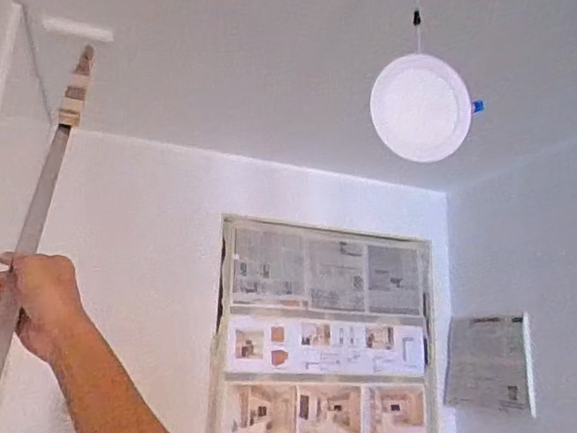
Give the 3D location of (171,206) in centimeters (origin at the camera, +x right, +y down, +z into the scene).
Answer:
(-45.1, -3.9, 193.8)

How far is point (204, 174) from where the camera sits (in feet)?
6.315

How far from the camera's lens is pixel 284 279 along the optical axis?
2.067 meters

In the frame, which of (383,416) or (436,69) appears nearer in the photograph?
(436,69)

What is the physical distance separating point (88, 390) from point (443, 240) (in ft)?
6.937

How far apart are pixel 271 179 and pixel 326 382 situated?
2.902 ft

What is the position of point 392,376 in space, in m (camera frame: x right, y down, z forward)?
(0.465, 0.715, 2.235)

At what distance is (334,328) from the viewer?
2.157 metres

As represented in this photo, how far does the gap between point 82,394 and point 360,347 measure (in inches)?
76.30

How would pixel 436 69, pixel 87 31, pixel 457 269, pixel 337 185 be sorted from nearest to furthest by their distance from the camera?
pixel 436 69, pixel 87 31, pixel 337 185, pixel 457 269

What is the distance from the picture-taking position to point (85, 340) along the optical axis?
409mm

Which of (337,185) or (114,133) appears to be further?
(337,185)

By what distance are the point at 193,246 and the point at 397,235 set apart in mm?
896

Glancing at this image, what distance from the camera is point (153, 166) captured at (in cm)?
188.1

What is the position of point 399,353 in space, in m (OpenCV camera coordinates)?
(0.501, 0.618, 2.256)

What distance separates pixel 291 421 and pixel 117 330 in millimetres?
777

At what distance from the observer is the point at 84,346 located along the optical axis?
1.333ft

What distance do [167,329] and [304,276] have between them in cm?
58.9

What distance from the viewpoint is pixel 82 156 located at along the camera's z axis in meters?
1.810

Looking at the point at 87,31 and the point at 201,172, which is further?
the point at 201,172

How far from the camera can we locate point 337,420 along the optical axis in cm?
210.4

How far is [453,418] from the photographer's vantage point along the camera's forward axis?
228.4 centimetres

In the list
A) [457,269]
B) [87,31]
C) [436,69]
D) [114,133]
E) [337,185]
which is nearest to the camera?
[436,69]
